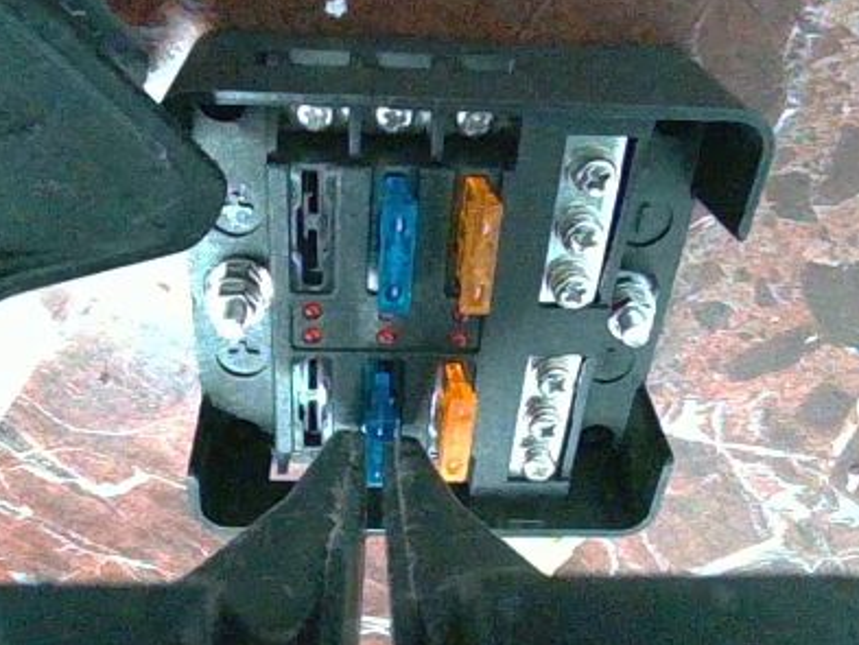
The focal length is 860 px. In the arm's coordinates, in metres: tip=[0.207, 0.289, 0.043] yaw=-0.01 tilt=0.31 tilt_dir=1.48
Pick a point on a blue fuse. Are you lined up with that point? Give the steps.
Blue fuse: at (398, 228)
Going straight down, the gripper lands at: (349, 423)
Error right in the picture ≈ 0.009 m
Error up in the picture ≈ 0.043 m
Picture right, in the arm's axes = (cos(yaw), sin(yaw)) = (cos(-0.01), sin(-0.01)) = (1.000, -0.010)
Picture up, in the arm's axes = (-sin(yaw), cos(yaw)) = (0.010, 1.000)
Move = error right × picture right + error up × picture up = 0.009 × (1.000, -0.010) + 0.043 × (0.010, 1.000) = (0.009, 0.043) m
Goal = tip + move = (0.207, 0.289) + (0.009, 0.043) = (0.216, 0.332) m
Distance to move = √(0.009² + 0.043²) = 0.044 m
Lined up (within 0.02 m)? 0.044 ≥ 0.02, so no
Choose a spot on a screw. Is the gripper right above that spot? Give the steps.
Screw: at (567, 276)
Going straight down, the gripper lands at: (349, 423)
Error right in the picture ≈ 0.036 m
Error up in the picture ≈ 0.031 m
Picture right, in the arm's axes = (cos(yaw), sin(yaw)) = (cos(-0.01), sin(-0.01)) = (1.000, -0.010)
Picture up, in the arm's axes = (-sin(yaw), cos(yaw)) = (0.010, 1.000)
Move = error right × picture right + error up × picture up = 0.036 × (1.000, -0.010) + 0.031 × (0.010, 1.000) = (0.036, 0.031) m
Goal = tip + move = (0.207, 0.289) + (0.036, 0.031) = (0.243, 0.320) m
Distance to move = √(0.036² + 0.031²) = 0.048 m
Lined up (within 0.02 m)? 0.048 ≥ 0.02, so no
